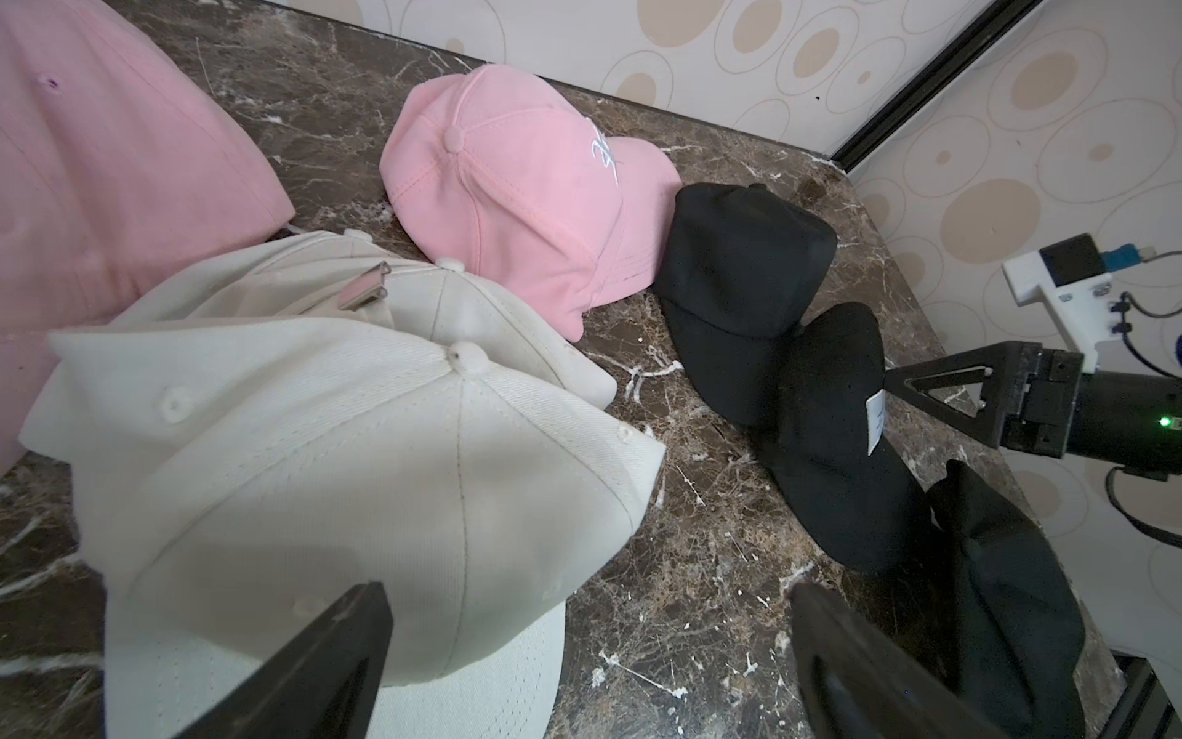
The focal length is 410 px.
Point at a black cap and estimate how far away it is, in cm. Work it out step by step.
Position in the image: (748, 255)
Edges: (695, 388), (768, 191)
Span in pixels = √((768 - 695)² + (388 - 191)²) = 210 px
Actual span ≈ 17.9 cm
Distance = focal length × actual span / span in pixels = 410 × 17.9 / 210 = 34.9 cm
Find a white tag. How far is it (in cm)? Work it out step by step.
Position in the image: (876, 404)
Edges: (875, 393), (875, 446)
Span in pixels = 446 - 393 = 53 px
Actual span ≈ 4.1 cm
Distance = focal length × actual span / span in pixels = 410 × 4.1 / 53 = 31.7 cm
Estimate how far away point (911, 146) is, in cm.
65.2
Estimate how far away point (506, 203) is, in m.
0.251
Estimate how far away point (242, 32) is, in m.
0.305
